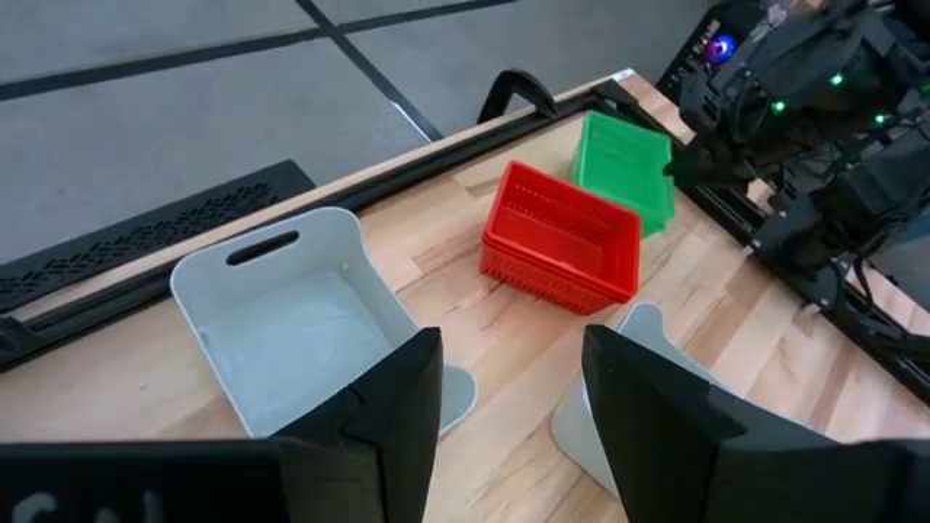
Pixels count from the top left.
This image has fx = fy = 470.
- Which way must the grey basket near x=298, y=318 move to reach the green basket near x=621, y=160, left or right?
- right
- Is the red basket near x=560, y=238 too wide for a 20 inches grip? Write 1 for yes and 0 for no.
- 0
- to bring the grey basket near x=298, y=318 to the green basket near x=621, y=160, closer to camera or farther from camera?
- farther
